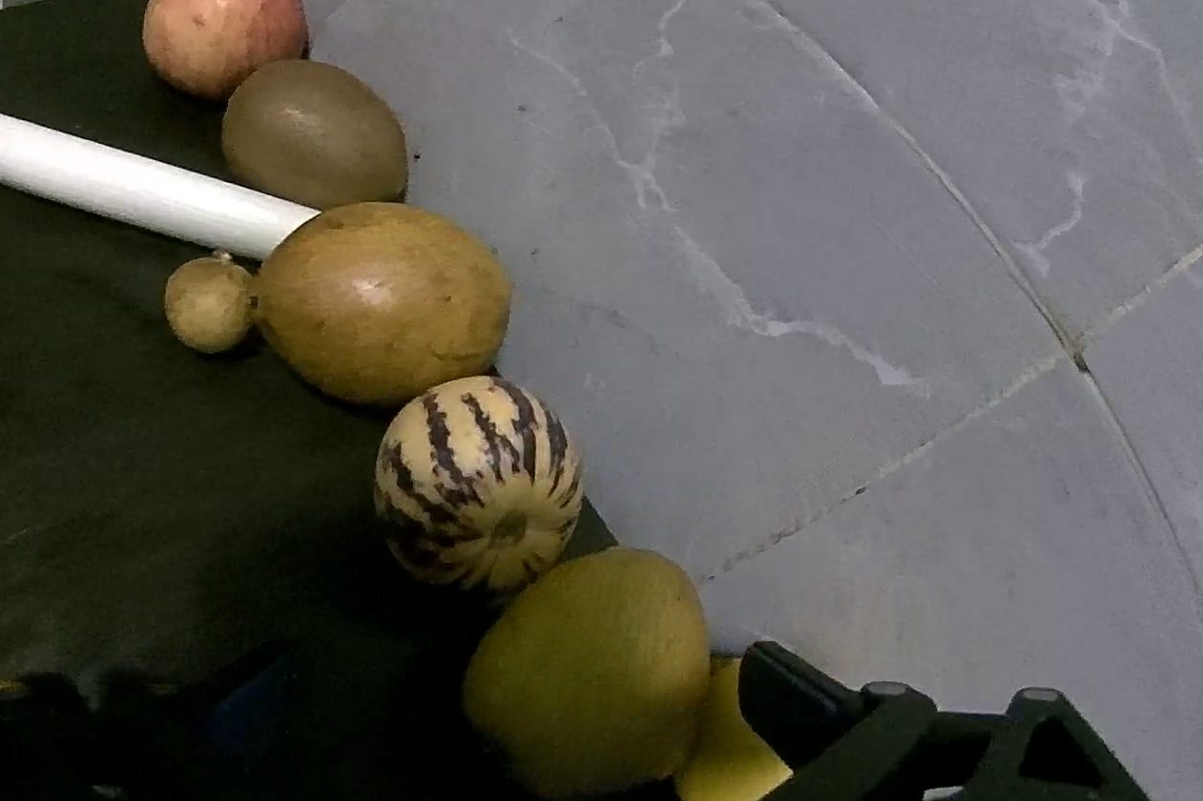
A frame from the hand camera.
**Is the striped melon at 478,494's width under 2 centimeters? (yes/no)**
No.

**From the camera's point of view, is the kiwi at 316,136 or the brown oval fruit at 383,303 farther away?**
The kiwi.

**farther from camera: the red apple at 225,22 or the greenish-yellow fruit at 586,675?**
The red apple.

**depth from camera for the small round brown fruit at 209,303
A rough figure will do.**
17 centimeters.

